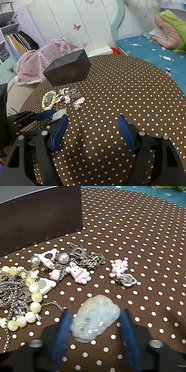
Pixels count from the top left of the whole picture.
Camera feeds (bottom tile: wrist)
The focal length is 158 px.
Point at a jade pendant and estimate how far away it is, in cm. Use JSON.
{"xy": [95, 318], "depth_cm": 12.1}
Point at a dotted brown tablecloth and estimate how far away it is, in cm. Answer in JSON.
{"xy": [147, 233], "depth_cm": 20.2}
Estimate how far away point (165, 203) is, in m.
0.270
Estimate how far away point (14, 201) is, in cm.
13.6
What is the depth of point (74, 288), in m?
0.148
